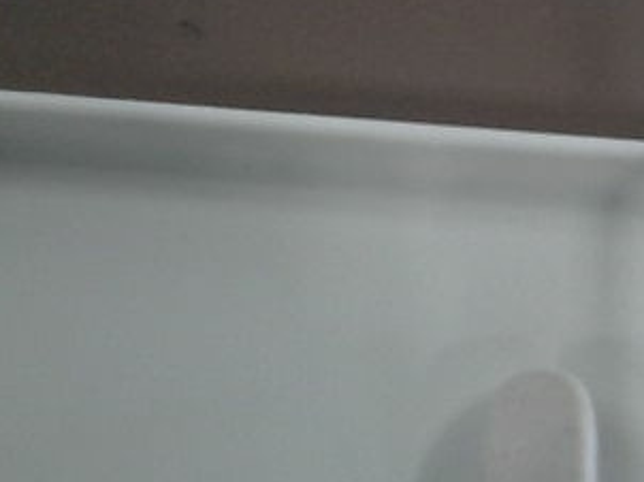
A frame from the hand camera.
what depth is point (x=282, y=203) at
6.7 in
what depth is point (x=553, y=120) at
6.5 in
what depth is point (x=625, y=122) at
6.5 in
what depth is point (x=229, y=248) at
6.7 in
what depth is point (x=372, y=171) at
6.5 in
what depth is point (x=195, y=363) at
6.8 in
